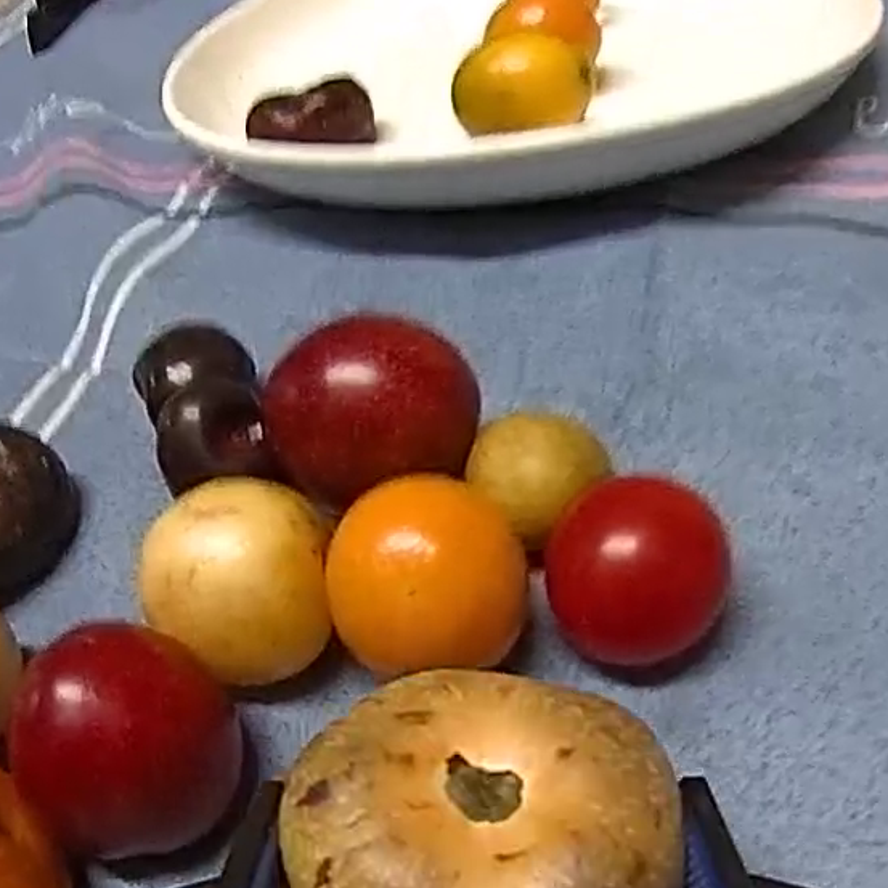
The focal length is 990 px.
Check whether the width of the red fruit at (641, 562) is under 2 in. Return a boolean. True
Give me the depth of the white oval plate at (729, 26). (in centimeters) 33.0 cm.
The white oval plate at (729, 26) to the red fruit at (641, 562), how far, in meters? 0.277 m.
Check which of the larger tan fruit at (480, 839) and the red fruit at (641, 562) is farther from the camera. The red fruit.
